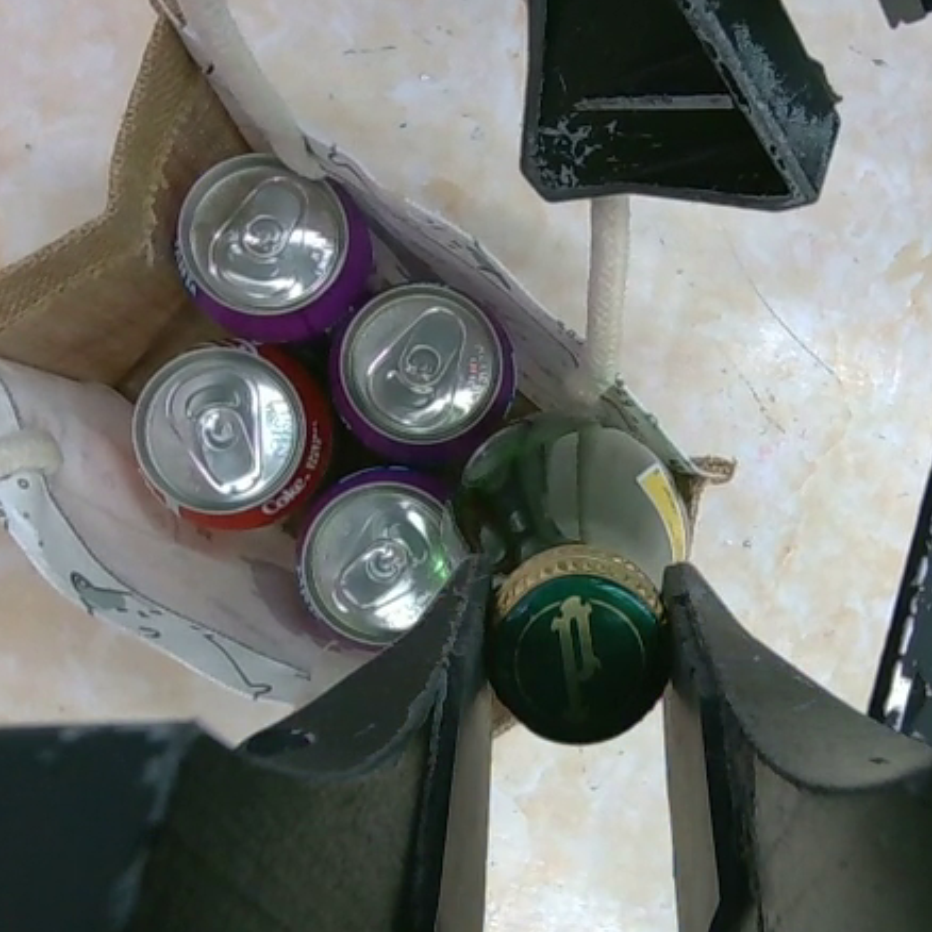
is the red can near (233, 418) thinner than 5 cm across
Return a boolean. False
